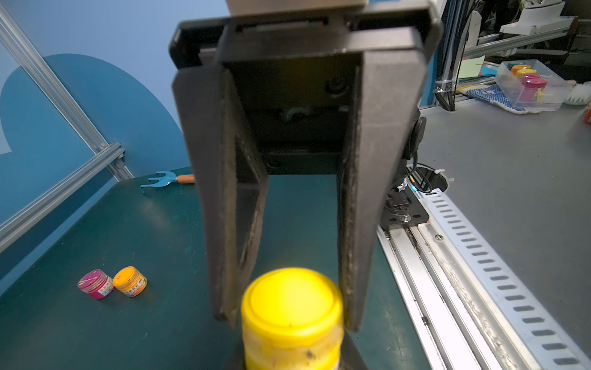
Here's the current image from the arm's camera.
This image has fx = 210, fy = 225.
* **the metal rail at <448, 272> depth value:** 10.3in.
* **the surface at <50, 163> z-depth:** 19.6in.
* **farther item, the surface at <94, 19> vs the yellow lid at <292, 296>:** The surface at <94, 19>.
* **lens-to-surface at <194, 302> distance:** 11.6in.
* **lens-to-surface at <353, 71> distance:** 2.8in.
